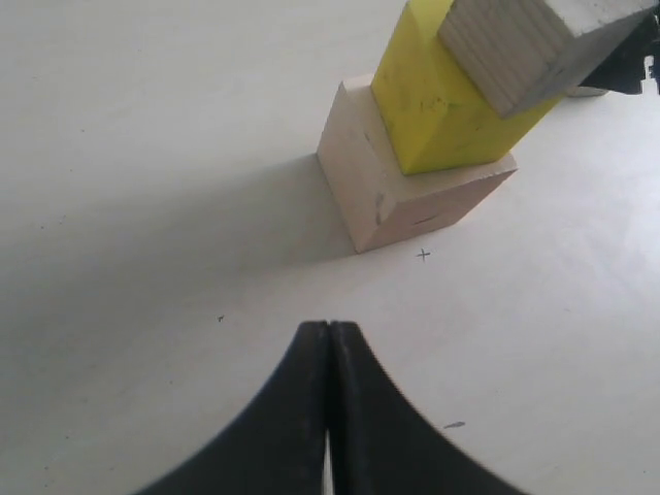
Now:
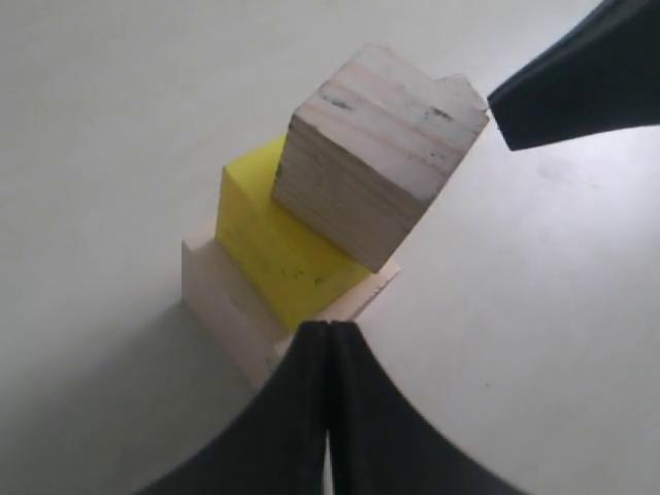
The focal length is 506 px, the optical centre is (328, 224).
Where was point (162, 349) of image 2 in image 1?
[291, 190]
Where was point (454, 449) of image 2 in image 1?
on the gripper
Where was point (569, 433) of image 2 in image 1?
[636, 374]
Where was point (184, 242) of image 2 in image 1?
[341, 84]
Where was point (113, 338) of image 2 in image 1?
[255, 170]
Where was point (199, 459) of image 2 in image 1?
on the gripper
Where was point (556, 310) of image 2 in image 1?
[654, 269]
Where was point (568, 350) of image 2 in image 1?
[657, 305]
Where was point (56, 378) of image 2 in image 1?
[207, 186]
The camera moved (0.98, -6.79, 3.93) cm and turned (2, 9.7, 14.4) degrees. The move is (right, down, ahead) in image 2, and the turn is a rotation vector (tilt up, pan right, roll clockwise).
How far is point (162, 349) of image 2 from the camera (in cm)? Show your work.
Same point in image 1: (291, 190)
Lens distortion: small
Without the rotation = (291, 190) rotated by (-2, -9.7, -14.4) degrees = (199, 228)
Parallax in y = 228 − 349 = -121 px
Pixels from centre = 228 − 224 = 4 px
Depth = (focal length × move down − pixels from centre × move ahead) ÷ parallax = (506 × (-6.79) − 4 × 3.93) ÷ (-121) = (-3435.74 − 15.72) ÷ (-121) = -3451.46 ÷ (-121) = 28.5 cm
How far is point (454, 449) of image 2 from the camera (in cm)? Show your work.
Same point in image 1: it moves with the camera, so can't triangulate
Depth ≈ 7.0 cm
